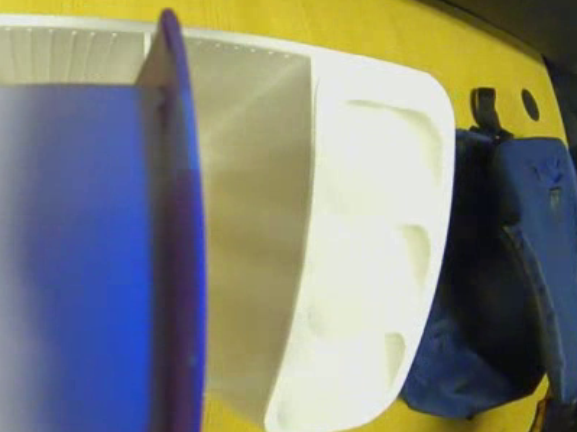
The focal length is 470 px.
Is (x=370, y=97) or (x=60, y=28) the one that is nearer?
(x=60, y=28)

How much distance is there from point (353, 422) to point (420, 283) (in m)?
0.10

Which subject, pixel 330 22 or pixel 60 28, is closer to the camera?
pixel 60 28

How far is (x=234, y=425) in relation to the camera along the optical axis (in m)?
0.40

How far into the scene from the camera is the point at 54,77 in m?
0.21

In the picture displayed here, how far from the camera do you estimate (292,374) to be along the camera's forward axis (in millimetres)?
253

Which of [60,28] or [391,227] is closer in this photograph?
[60,28]

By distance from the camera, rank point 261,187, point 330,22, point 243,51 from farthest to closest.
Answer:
point 330,22 > point 261,187 > point 243,51

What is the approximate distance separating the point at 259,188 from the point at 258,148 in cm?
2.9

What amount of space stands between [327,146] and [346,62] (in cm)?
5.2

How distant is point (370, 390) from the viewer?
289 mm

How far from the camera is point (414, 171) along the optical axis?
0.28 m

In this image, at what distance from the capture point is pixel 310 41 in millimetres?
470

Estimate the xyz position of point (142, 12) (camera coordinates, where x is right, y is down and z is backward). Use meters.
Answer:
(-0.111, -0.207, -0.366)

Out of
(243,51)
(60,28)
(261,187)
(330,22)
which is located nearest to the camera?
(60,28)

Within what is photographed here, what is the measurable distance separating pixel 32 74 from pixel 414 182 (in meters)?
0.23

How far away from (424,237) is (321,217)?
85 millimetres

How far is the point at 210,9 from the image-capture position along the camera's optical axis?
40.6 cm

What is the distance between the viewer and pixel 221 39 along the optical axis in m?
0.21

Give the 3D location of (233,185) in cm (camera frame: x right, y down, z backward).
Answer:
(-3.9, -2.4, -32.9)

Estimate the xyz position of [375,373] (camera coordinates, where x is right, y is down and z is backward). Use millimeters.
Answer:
(67, 110, -291)

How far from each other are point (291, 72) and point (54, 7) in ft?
0.77

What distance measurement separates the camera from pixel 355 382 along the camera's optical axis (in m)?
0.28
